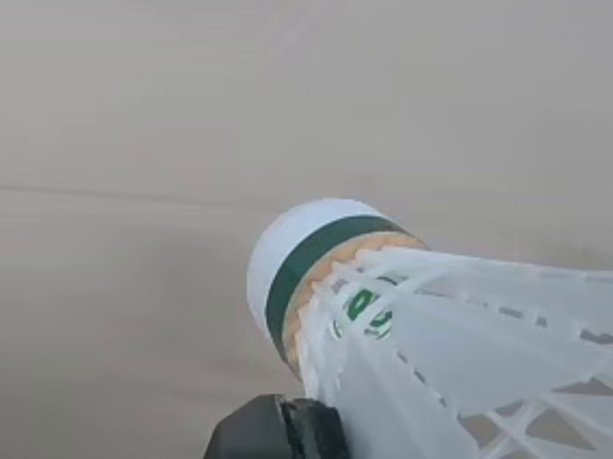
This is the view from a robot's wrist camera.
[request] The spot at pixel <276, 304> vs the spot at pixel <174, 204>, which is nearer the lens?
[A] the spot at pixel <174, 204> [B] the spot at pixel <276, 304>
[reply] [B]
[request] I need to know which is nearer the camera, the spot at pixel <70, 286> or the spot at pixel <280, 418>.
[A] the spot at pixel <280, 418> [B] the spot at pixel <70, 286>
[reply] [A]
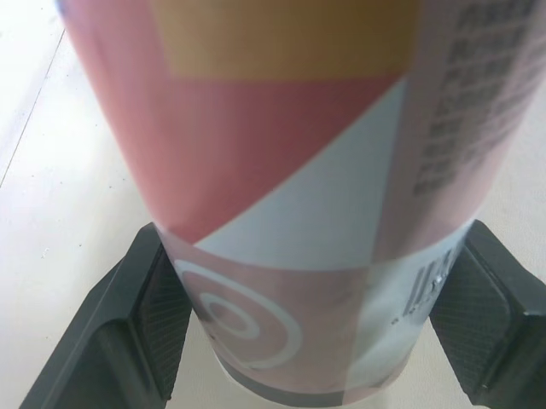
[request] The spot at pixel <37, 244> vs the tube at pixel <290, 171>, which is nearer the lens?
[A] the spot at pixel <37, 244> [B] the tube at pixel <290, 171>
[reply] [B]
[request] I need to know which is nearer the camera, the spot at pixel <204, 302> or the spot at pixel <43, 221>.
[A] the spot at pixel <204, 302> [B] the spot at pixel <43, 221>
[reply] [A]
